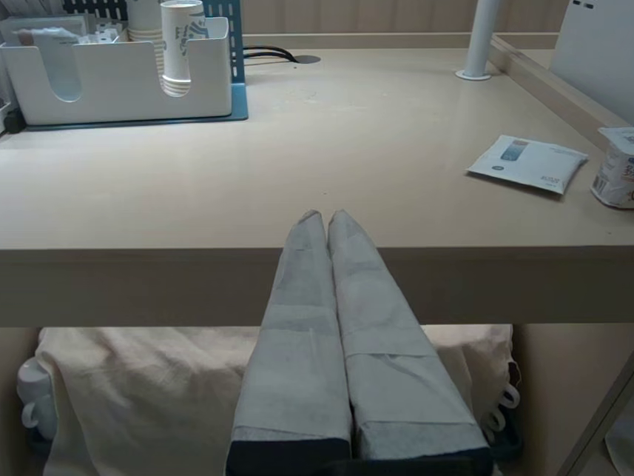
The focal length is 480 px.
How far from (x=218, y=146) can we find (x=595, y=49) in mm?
520

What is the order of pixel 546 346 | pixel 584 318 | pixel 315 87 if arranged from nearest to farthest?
1. pixel 584 318
2. pixel 546 346
3. pixel 315 87

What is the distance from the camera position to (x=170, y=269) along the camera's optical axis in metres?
0.417

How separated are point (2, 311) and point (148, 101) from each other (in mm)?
317

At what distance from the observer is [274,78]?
2.651 feet

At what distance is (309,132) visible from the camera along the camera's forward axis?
624 millimetres

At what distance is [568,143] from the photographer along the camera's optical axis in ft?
1.978

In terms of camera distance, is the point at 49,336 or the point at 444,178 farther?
the point at 49,336

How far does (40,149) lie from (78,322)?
9.55 inches

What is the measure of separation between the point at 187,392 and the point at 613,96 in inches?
27.73

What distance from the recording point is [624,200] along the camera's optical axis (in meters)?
0.471

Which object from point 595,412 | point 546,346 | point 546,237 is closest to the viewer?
point 546,237

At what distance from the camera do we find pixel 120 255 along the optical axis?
1.328 ft

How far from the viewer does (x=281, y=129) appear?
62.7 centimetres

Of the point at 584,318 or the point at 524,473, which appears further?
the point at 524,473

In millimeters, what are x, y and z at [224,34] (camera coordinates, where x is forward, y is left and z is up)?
(670, 130, 281)

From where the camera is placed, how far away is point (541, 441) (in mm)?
712

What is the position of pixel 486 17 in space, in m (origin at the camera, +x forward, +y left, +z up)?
(0.772, -0.258, 0.339)

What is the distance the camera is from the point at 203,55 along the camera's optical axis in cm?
60.1

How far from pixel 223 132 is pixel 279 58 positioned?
0.355 meters

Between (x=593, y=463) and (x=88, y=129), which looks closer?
(x=88, y=129)

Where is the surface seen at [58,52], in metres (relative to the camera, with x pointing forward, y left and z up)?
(0.575, 0.318, 0.226)

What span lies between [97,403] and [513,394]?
2.036ft
